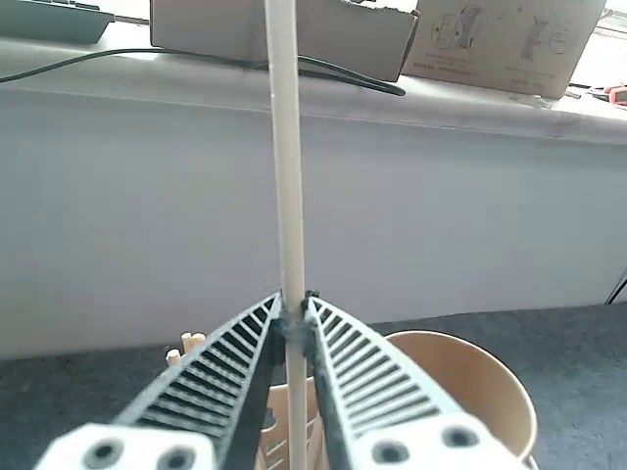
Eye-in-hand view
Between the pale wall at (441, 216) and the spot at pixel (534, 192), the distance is 107 millimetres.
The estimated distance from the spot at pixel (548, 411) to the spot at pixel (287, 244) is 431 millimetres.
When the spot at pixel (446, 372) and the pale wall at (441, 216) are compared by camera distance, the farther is the pale wall at (441, 216).
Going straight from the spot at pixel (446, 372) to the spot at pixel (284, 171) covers 162 millimetres.
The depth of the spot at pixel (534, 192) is 473 millimetres.
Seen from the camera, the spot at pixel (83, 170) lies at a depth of 344 millimetres.
